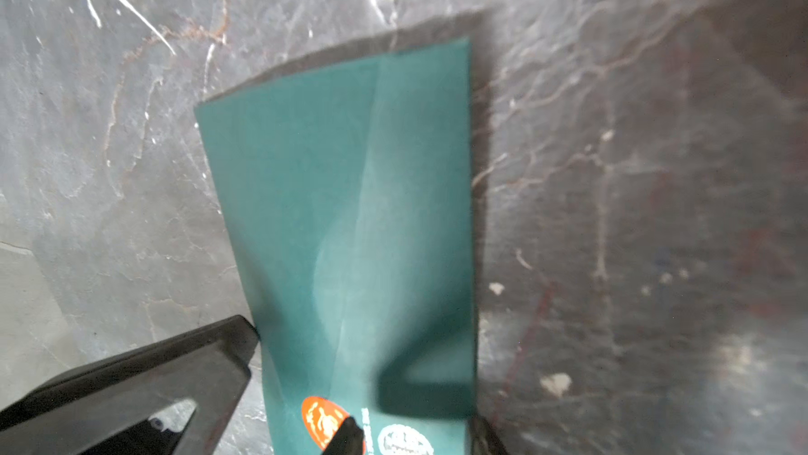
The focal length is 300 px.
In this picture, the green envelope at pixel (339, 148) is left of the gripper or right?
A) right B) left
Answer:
B
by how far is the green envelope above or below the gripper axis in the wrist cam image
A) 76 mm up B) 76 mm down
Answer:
A
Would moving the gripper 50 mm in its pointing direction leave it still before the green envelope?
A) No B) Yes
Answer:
A
